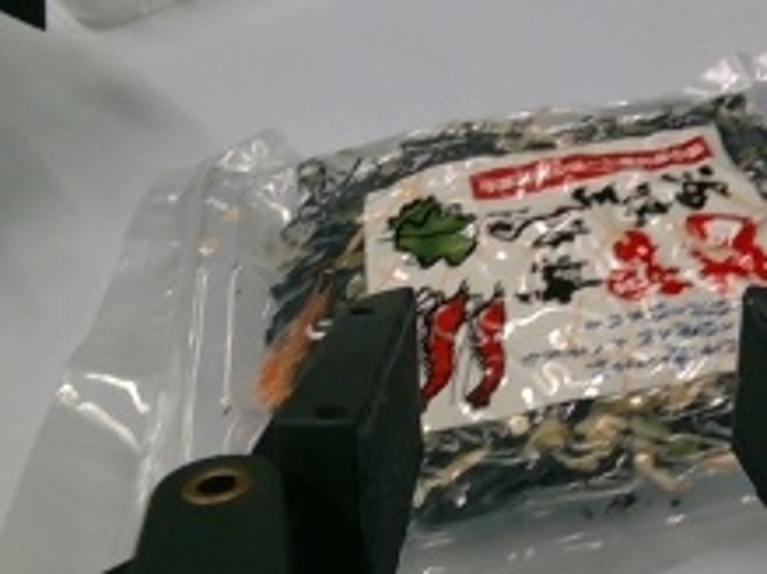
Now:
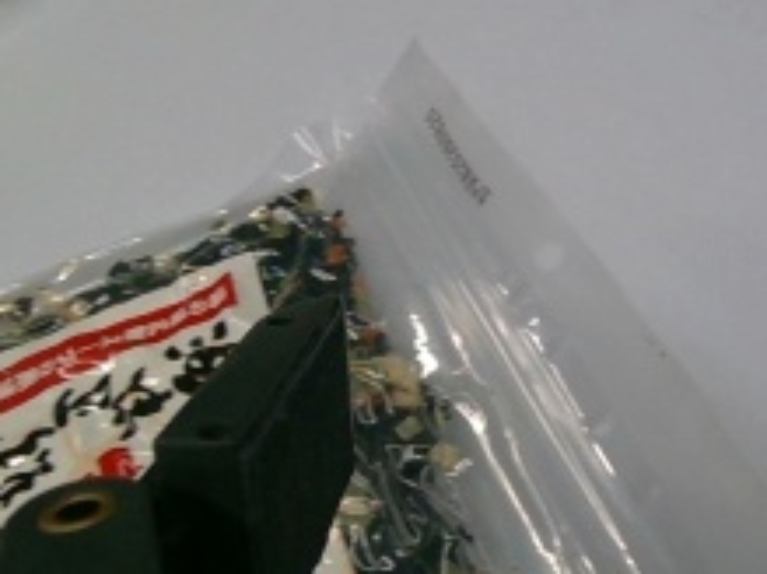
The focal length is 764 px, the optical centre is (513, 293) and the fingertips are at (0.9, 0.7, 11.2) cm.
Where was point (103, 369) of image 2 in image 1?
[607, 179]
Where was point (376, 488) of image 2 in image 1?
out of view
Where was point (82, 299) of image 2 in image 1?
[569, 133]
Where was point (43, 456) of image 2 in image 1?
[577, 224]
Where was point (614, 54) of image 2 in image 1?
out of view
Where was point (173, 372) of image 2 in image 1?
[673, 190]
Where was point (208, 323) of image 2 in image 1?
[692, 165]
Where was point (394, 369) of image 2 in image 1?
out of view
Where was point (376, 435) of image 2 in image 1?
out of view
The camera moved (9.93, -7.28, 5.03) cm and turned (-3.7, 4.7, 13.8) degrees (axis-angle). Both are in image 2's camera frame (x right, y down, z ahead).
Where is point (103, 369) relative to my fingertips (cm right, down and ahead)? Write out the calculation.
Same point in image 1: (607, 179)
Lens distortion: small
Without the rotation = (607, 179) rotated by (3.7, -4.7, -13.8) degrees = (509, 117)
Parallax in x = 509 - 103 = 406 px
Pixels from centre = 509 - 513 = -4 px
Depth = (focal length · move right - pixels from centre · move ahead) / parallax = (764 · 9.93 - (-4) · 5.03) / 406 = (7586.52 - (-20.12)) / 406 = 7606.64 / 406 = 18.7 cm
Right of the camera = (x - centre x) · depth / focal length = (103 - 513) · 18.7 / 764 = -10.0 cm
Down from the camera = (y - centre y) · depth / focal length = (369 - 293) · 18.7 / 764 = 1.9 cm
From the fingertips = (right, down, depth) - fingertips = (-10.0, 1.9, 18.7) - (0.9, 0.7, 11.2) = (-10.9, 1.2, 7.5) cm
Between the fingers? no
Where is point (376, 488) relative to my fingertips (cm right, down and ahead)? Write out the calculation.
Same point in image 1: out of view, so can't triangulate
Depth by eye ≈ 15.7 cm
Right of the camera = (x - centre x) · depth / focal length = (376 - 513) · 15.7 / 764 = -2.8 cm
Down from the camera = (y - centre y) · depth / focal length = (488 - 293) · 15.7 / 764 = 4.0 cm
From the fingertips = (right, down, depth) - fingertips = (-2.8, 4.0, 15.7) - (0.9, 0.7, 11.2) = (-3.7, 3.3, 4.5) cm
Between the fingers? no
